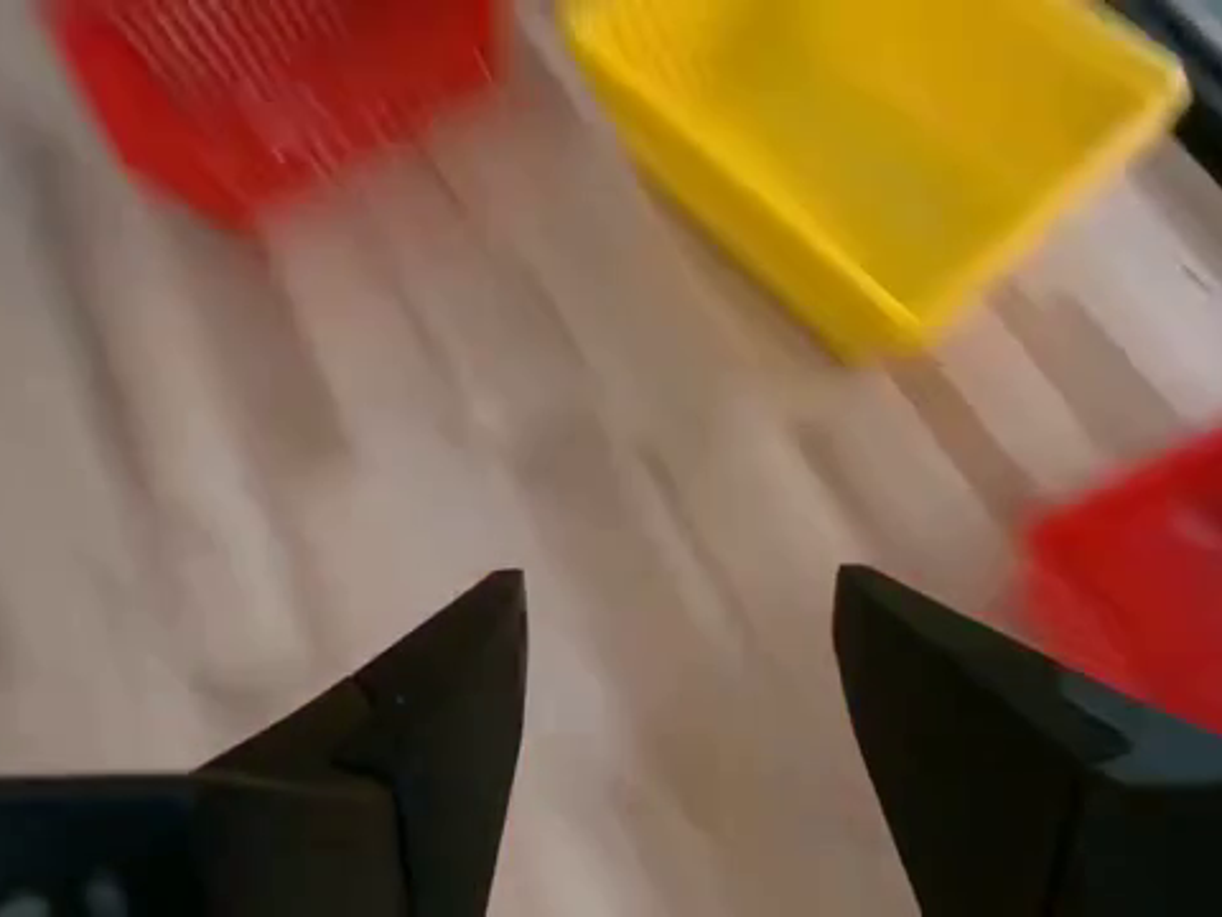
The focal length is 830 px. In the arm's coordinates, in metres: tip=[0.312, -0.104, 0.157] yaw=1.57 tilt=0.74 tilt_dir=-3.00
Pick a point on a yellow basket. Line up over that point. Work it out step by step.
Yellow basket: pixel (879, 156)
Spot straight below the gripper: (715, 708)
Gap right in the image ≈ 0.072 m
Gap up in the image ≈ 0.200 m
Image right, in the arm's axes = (cos(yaw), sin(yaw)) = (cos(1.57), sin(1.57)) = (0.001, 1.000)
Image up, in the arm's axes = (-sin(yaw), cos(yaw)) = (-1.000, 0.001)
Move = gap right * image right + gap up * image up = 0.072 * (0.001, 1.000) + 0.200 * (-1.000, 0.001) = (-0.200, 0.072) m
Target = tip + move = (0.312, -0.104) + (-0.200, 0.072) = (0.112, -0.032) m
Length of the move = sqrt((-0.200)^2 + 0.072^2) = 0.213 m
Lined up to begin with (within 0.02 m)? 0.213 >= 0.02, so no
